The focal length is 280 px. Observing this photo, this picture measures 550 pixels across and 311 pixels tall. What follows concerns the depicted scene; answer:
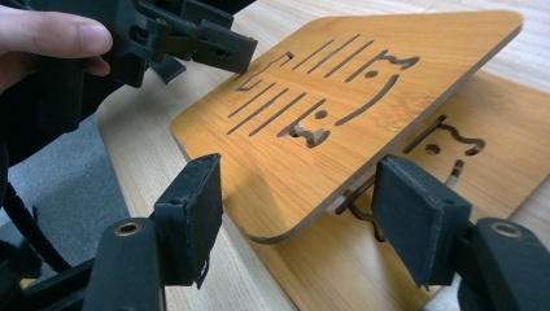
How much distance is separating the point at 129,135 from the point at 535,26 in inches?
10.30

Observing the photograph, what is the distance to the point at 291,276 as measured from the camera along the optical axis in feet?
0.365

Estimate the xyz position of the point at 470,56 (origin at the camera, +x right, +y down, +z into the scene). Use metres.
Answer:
(0.074, -0.037, 0.105)

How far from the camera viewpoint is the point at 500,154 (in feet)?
0.369

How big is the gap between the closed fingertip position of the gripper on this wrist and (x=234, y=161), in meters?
0.028

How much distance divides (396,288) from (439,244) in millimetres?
42

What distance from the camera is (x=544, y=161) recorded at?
10.6 cm

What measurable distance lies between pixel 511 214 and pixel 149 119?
21.2 cm

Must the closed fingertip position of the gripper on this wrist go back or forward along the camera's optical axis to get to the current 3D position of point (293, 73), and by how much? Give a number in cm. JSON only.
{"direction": "forward", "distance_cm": 4.8}

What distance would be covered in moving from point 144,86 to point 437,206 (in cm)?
23.7

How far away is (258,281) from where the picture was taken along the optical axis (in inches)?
4.68

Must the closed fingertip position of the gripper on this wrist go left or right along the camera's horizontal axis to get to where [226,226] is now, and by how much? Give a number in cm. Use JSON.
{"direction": "left", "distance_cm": 3.2}

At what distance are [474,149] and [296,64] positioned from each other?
10.1cm

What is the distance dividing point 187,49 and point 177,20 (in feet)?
0.052

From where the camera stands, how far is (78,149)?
4.151 ft

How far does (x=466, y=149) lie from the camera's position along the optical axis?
11.8 cm

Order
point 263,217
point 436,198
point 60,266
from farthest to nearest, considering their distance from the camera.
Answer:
1. point 60,266
2. point 263,217
3. point 436,198

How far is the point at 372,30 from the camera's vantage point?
15.5 centimetres

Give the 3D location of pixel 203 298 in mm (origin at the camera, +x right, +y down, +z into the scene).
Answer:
(-31, 62, 121)

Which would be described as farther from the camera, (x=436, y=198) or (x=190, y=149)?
(x=190, y=149)

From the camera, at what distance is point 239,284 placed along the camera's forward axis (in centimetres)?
12.1

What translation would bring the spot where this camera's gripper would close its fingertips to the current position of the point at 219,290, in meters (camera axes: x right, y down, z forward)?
(-0.032, 0.052, 0.009)

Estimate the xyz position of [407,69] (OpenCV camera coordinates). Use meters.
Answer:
(0.056, -0.036, 0.116)

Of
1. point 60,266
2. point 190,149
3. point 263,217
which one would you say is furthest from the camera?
point 60,266

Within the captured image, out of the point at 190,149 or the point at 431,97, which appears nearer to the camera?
the point at 431,97

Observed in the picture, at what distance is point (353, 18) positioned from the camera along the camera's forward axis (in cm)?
17.9
